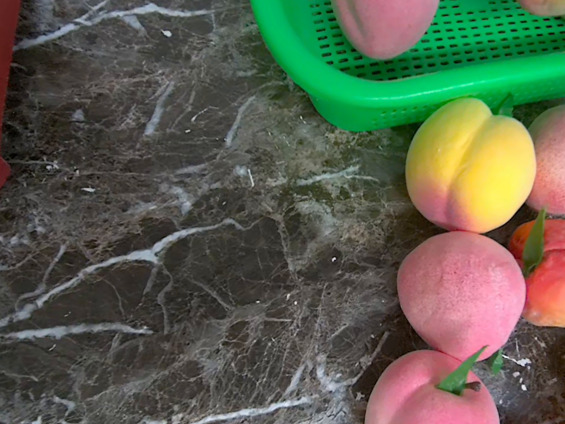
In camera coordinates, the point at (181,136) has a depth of 31.3 centimetres.
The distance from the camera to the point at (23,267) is 29.0 centimetres.
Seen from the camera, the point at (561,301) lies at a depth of 20.9 centimetres.
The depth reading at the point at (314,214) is 29.2 centimetres.
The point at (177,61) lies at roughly 33.0 centimetres from the camera.
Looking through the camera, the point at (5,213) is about 30.1 centimetres away.
